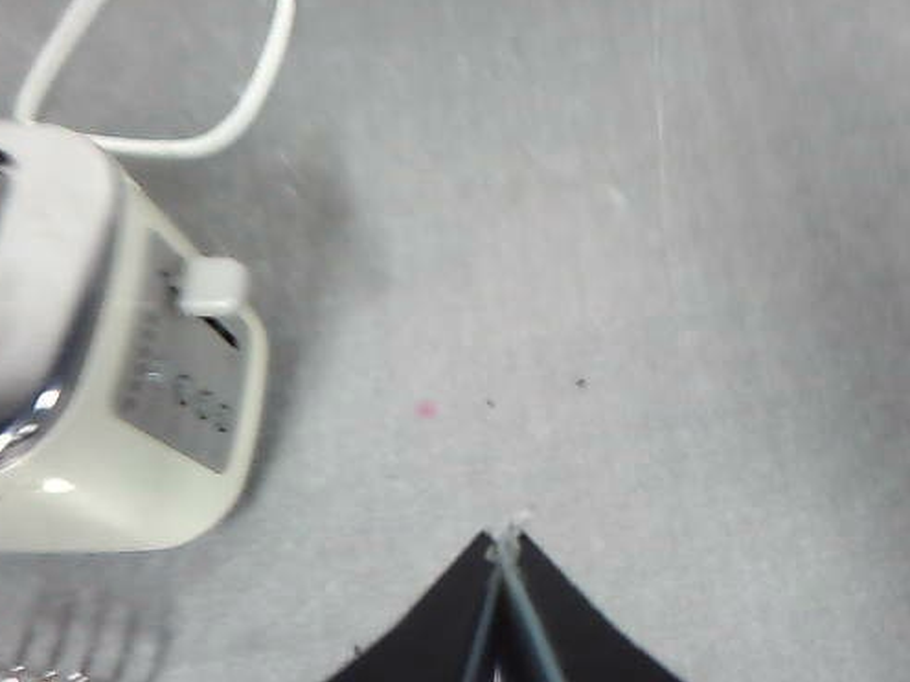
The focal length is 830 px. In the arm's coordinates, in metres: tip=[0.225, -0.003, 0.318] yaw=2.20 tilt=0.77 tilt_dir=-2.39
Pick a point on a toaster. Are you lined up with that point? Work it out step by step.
Toaster: pixel (91, 353)
Spot straight below the gripper: (580, 671)
Offset right in the picture ≈ -0.174 m
Offset up in the picture ≈ 0.099 m
Picture right, in the arm's axes = (cos(yaw), sin(yaw)) = (cos(2.20), sin(2.20)) = (-0.589, 0.808)
Picture up, in the arm's axes = (-sin(yaw), cos(yaw)) = (-0.808, -0.589)
Move = offset right · picture right + offset up · picture up = -0.174 · (-0.589, 0.808) + 0.099 · (-0.808, -0.589) = (0.022, -0.199) m
New position = tip + move = (0.225, -0.003) + (0.022, -0.199) = (0.247, -0.202) m
Length of the move = √(0.022² + (-0.199)²) = 0.200 m
Lined up (within 0.02 m)? 0.200 ≥ 0.02, so no
